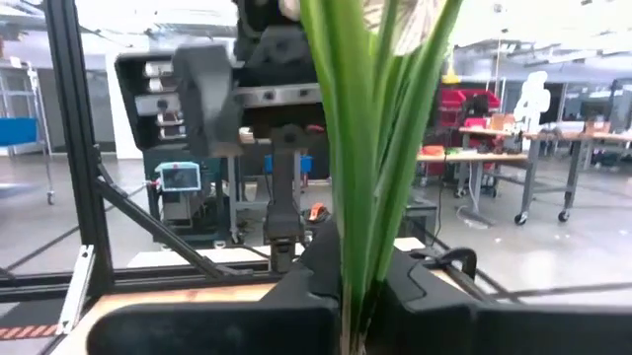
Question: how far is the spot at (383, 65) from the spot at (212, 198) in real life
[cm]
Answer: 301.5 centimeters

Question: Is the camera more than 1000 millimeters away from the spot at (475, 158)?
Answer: yes

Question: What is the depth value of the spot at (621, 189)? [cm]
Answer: 457.0 centimeters

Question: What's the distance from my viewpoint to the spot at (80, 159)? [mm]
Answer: 566 millimeters

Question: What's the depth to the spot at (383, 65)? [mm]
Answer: 69 millimeters

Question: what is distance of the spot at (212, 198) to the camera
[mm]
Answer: 2914 millimeters

